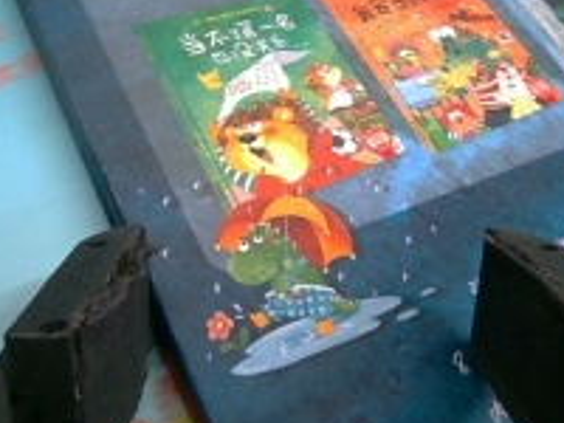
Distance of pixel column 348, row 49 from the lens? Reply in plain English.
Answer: The distance between the lens and pixel column 348, row 49 is 154 millimeters.
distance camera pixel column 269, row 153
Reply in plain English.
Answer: The estimated depth of pixel column 269, row 153 from the camera is 124 millimeters.
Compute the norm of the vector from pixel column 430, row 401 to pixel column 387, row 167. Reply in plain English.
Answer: The segment joining pixel column 430, row 401 and pixel column 387, row 167 has a length of 56 millimeters.
